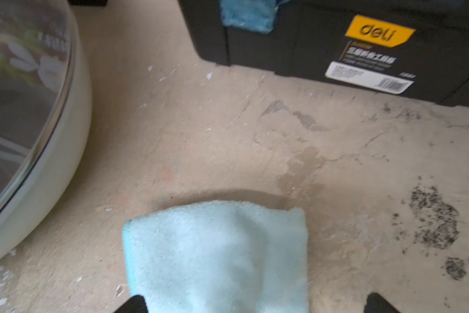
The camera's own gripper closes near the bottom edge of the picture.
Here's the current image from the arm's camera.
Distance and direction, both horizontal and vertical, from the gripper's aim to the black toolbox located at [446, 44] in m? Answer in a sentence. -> That's 0.158 m right and 0.101 m up.
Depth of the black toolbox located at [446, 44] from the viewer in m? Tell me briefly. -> Somewhere near 0.183 m.
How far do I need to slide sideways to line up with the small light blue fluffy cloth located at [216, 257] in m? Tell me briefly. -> Maybe 0.030 m left.
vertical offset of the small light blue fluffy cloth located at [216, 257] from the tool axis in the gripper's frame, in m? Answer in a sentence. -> Move the gripper 0.040 m down.
